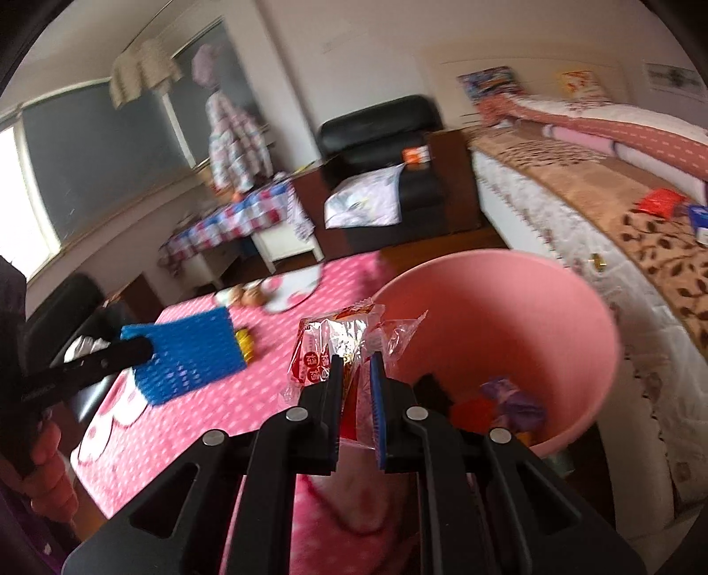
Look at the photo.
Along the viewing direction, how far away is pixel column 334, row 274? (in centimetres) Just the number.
38.9

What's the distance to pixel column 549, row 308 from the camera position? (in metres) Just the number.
0.227

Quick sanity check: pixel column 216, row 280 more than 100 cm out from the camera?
Yes.

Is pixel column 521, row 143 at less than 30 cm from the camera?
No.

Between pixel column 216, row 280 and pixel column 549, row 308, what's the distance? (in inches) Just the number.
82.8

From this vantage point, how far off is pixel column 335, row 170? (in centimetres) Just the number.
146.8

